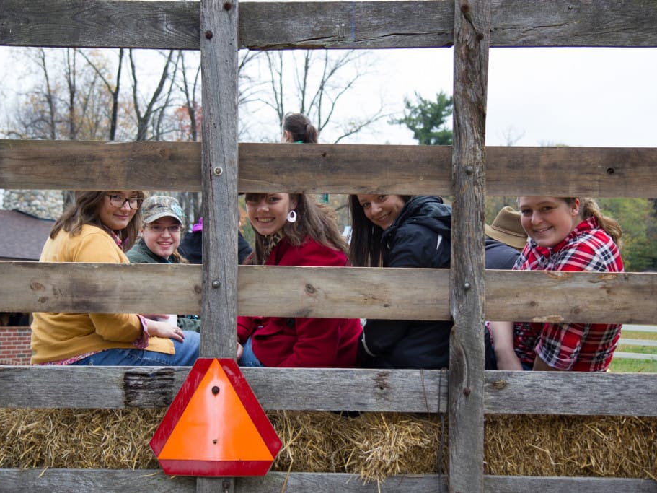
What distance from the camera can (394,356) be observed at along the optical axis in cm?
302

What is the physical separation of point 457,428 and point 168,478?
125cm

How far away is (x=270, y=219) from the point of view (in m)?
3.53

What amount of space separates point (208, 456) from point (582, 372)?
64.8 inches

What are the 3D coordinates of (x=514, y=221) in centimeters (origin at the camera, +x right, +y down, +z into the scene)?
(151, -20, 518)

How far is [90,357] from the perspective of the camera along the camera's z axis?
336 centimetres

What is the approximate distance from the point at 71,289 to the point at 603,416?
2.38 metres

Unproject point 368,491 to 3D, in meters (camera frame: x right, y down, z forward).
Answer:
(0.17, 1.04, 2.71)

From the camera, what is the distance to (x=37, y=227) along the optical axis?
22.0 meters

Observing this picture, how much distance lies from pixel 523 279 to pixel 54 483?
2.18 meters

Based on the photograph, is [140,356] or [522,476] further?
[140,356]

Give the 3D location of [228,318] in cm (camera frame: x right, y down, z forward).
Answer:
(-42, 31, 272)

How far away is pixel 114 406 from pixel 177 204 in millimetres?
2478

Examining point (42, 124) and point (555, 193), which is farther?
point (42, 124)

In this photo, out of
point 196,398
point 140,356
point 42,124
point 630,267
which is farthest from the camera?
point 630,267

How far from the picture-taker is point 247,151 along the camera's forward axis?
9.09 feet

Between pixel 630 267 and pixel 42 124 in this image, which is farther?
pixel 630 267

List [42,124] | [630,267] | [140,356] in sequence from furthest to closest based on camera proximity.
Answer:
[630,267] → [42,124] → [140,356]

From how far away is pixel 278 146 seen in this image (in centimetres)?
275

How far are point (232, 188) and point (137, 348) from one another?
1188mm

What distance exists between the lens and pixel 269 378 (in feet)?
8.98

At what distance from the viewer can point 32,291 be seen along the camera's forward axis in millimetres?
2732

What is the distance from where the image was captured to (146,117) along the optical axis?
84.7ft
